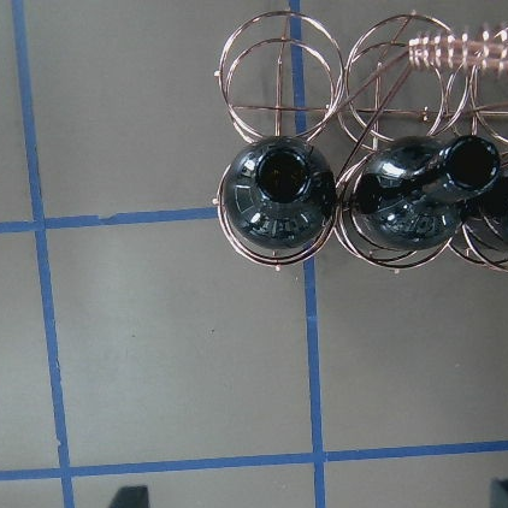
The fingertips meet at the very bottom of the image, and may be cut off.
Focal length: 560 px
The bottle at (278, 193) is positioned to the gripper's left.
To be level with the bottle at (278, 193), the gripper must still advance 0.102 metres.
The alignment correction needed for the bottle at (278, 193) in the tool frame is 0.011 metres left and 0.093 metres up.
